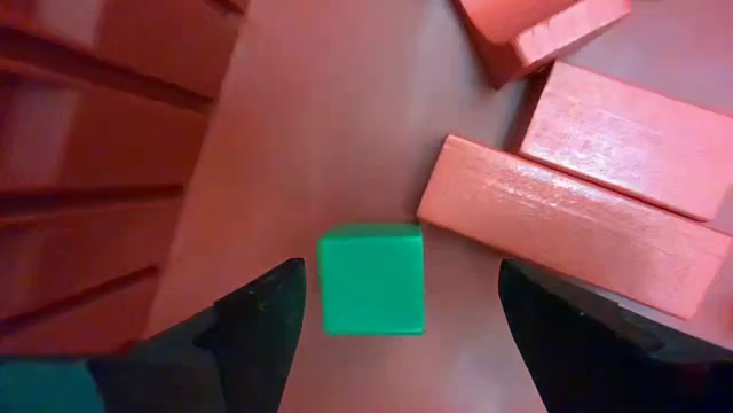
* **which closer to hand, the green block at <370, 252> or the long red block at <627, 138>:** The green block.
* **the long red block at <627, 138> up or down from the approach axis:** Up.
